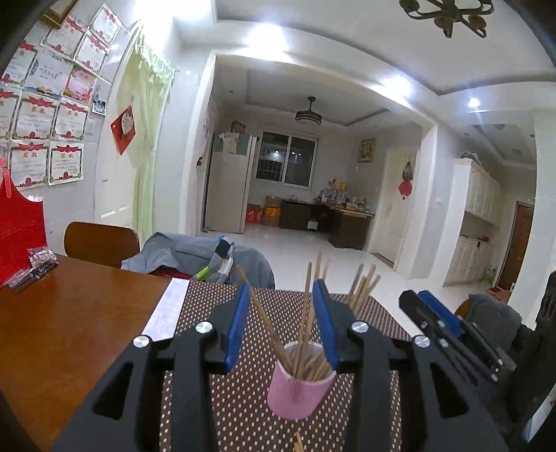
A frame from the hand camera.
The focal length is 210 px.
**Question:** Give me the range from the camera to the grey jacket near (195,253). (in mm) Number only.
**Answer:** 677

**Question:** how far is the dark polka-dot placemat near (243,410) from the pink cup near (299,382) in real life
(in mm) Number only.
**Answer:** 115

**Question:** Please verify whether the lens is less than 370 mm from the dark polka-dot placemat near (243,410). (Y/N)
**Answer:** Y.

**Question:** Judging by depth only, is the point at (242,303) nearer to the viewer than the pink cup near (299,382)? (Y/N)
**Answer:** Y.

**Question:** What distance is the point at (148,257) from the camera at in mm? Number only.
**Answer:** 617

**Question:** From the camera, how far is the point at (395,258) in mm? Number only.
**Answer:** 3200

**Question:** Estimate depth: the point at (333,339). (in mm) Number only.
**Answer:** 69

